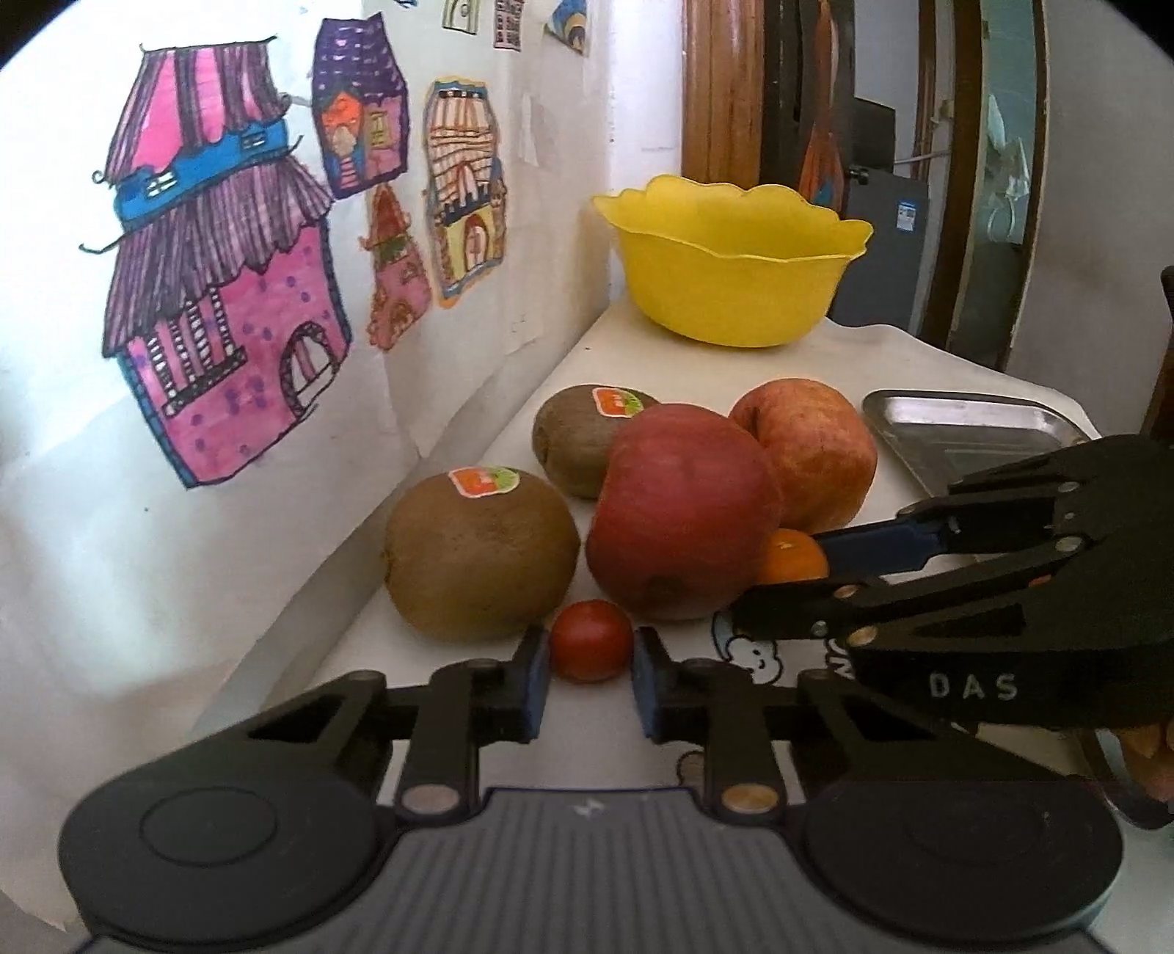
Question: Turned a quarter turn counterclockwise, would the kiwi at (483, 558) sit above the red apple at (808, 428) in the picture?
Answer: No.

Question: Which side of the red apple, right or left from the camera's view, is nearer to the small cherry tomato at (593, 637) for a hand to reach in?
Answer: Left.

